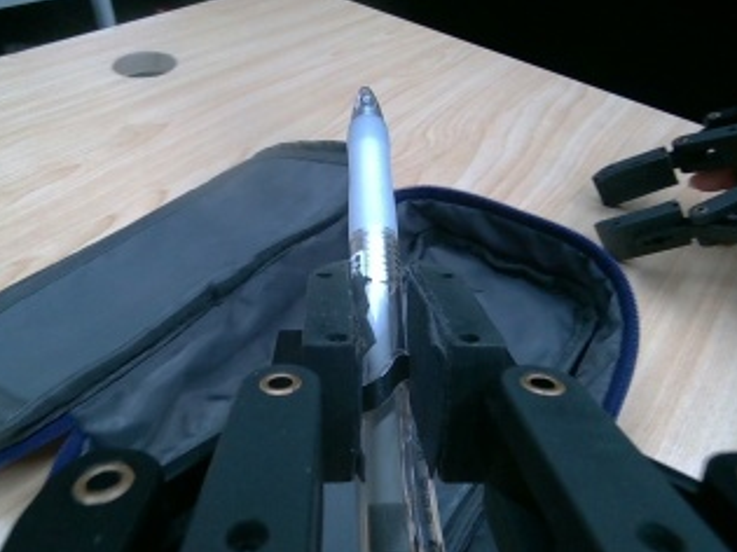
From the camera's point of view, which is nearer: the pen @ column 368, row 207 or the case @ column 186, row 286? pen
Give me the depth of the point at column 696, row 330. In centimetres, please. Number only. 25.5
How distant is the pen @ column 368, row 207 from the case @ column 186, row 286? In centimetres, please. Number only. 10.6
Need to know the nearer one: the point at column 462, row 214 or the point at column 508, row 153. point at column 462, row 214
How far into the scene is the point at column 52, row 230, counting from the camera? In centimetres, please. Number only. 25.7
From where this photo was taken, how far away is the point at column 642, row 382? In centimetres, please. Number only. 23.0
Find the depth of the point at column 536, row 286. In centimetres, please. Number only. 24.4
